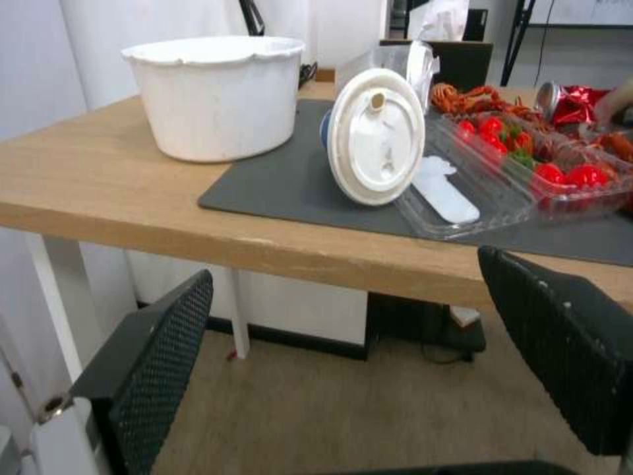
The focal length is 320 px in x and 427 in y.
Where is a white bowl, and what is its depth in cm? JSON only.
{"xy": [218, 94], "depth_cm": 34.4}
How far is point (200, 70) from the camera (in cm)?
32.8
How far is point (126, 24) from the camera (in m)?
0.897
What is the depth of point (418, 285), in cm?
23.9
